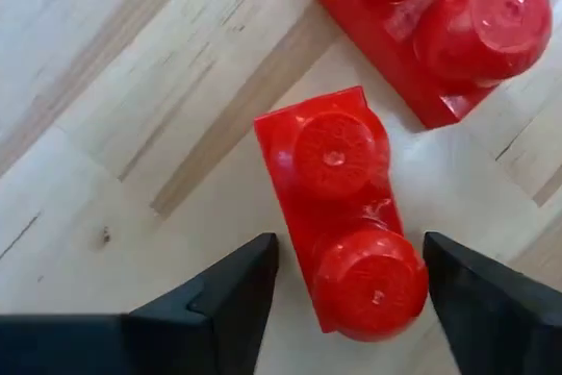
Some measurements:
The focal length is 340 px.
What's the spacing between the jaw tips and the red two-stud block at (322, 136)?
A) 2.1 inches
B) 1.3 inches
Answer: A
